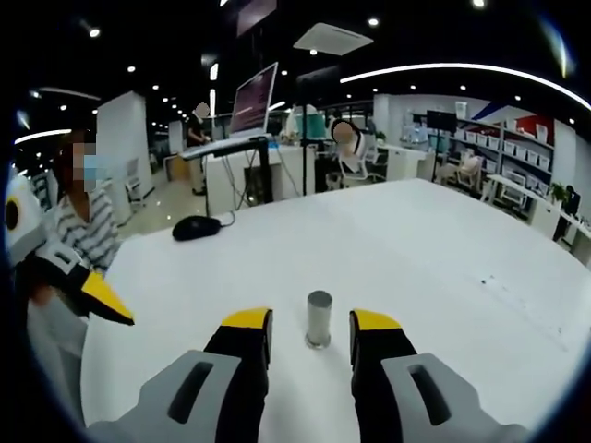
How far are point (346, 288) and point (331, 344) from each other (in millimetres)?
85

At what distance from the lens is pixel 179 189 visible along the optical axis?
11.868 ft

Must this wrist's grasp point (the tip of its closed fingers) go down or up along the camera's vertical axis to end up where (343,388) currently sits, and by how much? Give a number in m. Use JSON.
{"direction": "down", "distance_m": 0.076}

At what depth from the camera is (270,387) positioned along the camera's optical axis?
0.401 ft

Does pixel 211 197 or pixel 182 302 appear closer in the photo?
pixel 182 302

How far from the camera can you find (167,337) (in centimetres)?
15.1

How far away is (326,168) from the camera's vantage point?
7.367 ft

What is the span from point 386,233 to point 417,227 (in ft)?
0.30

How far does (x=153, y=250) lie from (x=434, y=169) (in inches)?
154.32

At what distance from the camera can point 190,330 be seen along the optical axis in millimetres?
167

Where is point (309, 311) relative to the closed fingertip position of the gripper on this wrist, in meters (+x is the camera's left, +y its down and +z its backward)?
(0.000, 0.006, -0.019)

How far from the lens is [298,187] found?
2.07 meters

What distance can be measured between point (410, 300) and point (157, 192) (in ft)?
16.30

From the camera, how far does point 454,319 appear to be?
0.16 m

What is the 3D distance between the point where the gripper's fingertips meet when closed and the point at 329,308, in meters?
0.02

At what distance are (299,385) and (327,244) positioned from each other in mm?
234

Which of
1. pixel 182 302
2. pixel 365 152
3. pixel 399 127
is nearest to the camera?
pixel 182 302

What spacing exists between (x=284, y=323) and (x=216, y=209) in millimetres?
2015

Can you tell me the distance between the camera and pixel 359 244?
0.33 metres

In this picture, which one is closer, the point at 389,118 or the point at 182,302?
the point at 182,302

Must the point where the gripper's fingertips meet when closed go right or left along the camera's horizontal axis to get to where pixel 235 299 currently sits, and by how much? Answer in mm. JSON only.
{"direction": "left", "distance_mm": 89}

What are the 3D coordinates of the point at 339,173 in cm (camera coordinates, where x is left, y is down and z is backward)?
(-39.9, -61.4, -221.6)

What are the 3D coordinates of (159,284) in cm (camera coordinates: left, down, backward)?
(21.9, 8.9, -22.4)

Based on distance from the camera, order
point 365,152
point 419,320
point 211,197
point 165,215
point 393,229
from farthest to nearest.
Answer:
1. point 165,215
2. point 365,152
3. point 211,197
4. point 393,229
5. point 419,320

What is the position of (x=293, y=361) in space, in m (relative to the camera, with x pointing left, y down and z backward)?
(0.011, 0.125, -0.148)

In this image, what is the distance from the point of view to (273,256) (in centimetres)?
30.1

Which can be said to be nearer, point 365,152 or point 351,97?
point 365,152
